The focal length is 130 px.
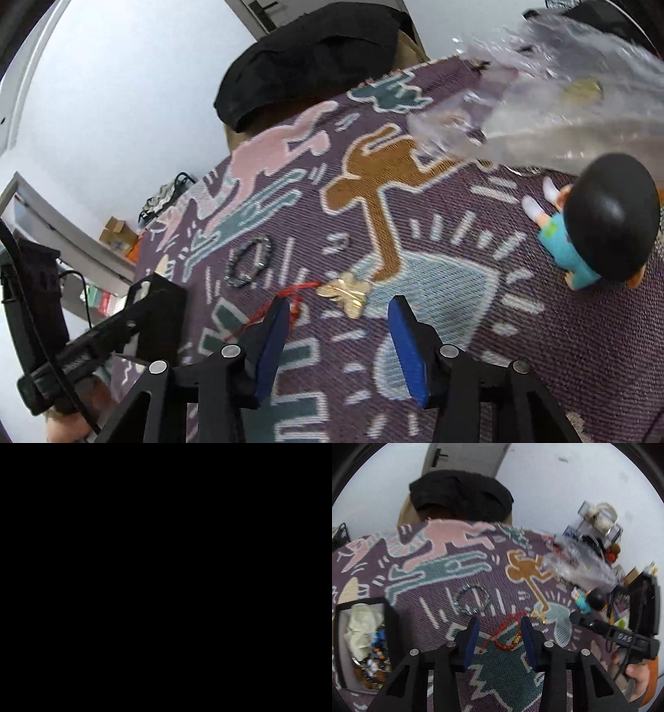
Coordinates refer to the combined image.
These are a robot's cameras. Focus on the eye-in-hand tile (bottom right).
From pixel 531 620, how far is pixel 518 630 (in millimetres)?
34

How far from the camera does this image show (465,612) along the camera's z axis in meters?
0.194

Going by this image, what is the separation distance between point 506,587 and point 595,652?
0.290 metres

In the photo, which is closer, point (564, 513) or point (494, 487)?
point (494, 487)

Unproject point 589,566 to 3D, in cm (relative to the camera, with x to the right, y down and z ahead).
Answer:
(29.4, -6.5, 34.0)

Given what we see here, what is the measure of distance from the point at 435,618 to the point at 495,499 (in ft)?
1.675

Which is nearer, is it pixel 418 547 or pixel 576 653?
pixel 576 653

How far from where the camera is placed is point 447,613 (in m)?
0.182

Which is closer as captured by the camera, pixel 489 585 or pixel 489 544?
pixel 489 585

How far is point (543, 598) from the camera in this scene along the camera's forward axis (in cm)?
27.4

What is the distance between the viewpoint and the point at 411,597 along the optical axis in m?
0.173

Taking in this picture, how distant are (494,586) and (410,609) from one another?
16.0 cm

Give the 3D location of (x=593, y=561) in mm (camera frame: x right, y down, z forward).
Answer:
(316, -85, 336)

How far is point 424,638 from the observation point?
0.145 metres

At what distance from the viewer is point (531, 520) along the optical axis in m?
0.977

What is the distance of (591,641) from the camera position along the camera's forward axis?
0.795ft

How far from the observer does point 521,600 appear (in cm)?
25.0
